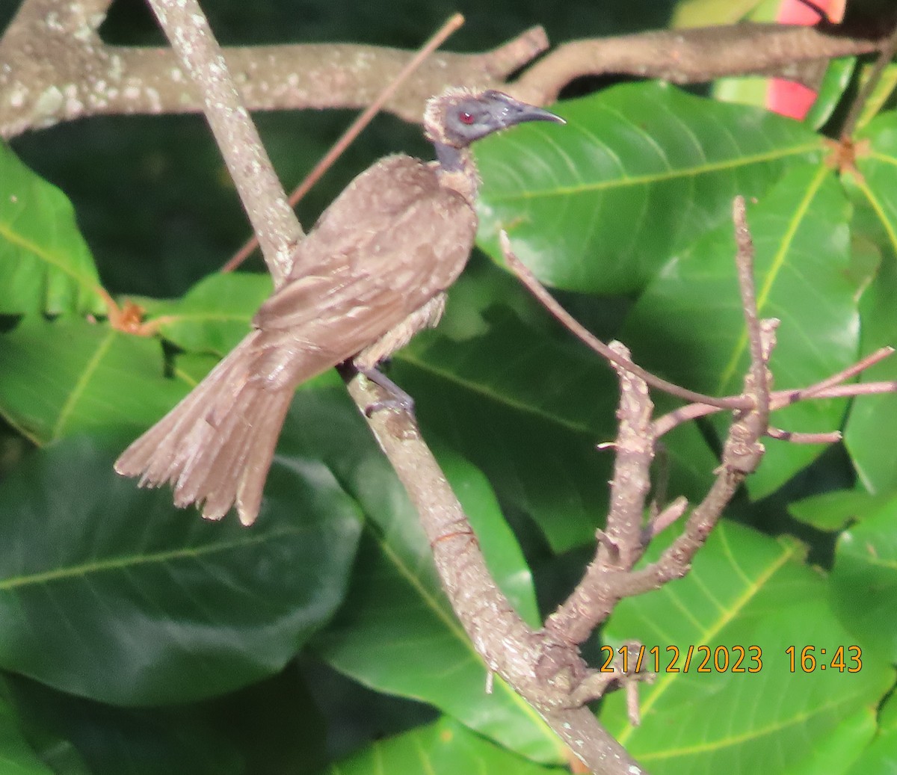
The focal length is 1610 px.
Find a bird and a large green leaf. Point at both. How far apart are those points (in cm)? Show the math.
Bird: pixel (333, 309), depth: about 97.9 cm
Large green leaf: pixel (410, 590), depth: about 97.9 cm
Difference in the image plane: about 17.6 cm
Depth difference = 97.9 - 97.9 = 0.0 cm
Straight-line distance = sqrt(difference in the image plane^2 + depth difference^2) = sqrt(17.6^2 + 0.0^2) = 17.6 cm
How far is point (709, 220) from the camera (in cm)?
103.9
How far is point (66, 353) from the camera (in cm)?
98.2
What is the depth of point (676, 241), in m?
1.032
